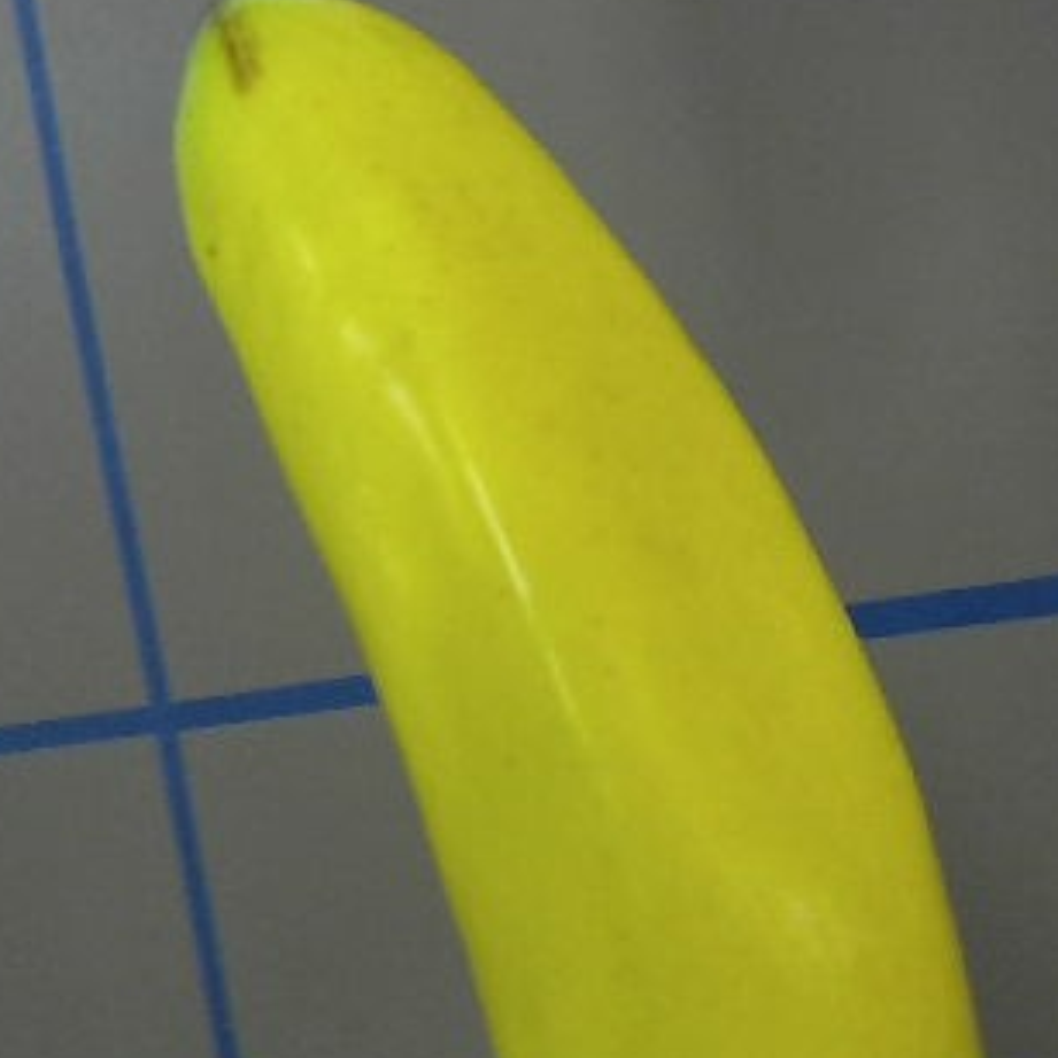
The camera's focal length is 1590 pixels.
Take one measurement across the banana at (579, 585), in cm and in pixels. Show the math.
Real size ~ 4.2 cm
Opposite edges: (371, 663), (791, 507)
Size in the image = sqrt((791 - 371)**2 + (663 - 507)**2) = 448 px
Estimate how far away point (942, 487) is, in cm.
41.1
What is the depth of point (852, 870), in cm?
13.1
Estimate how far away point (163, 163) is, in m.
0.539
